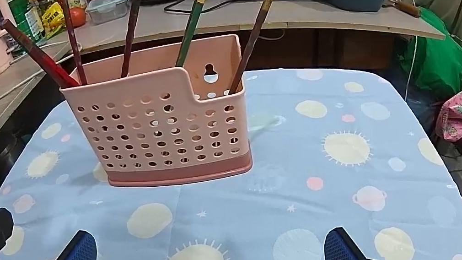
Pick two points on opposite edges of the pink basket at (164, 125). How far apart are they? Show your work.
True size ≈ 15.9 cm
Edge pixels: (147, 49), (171, 184)
Size in the image = sqrt((171 - 147)^2 + (184 - 49)^2) = 137 px
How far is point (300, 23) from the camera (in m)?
0.611
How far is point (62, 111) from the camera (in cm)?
52.2
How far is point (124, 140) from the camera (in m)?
0.297
